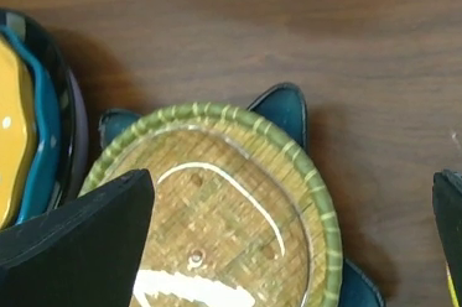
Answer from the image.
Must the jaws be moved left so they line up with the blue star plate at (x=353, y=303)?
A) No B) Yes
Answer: A) No
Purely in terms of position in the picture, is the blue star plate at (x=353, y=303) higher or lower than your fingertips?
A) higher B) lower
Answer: B) lower
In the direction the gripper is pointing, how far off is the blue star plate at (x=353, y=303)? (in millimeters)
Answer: 10 millimeters.
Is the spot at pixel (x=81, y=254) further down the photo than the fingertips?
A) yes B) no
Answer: A) yes
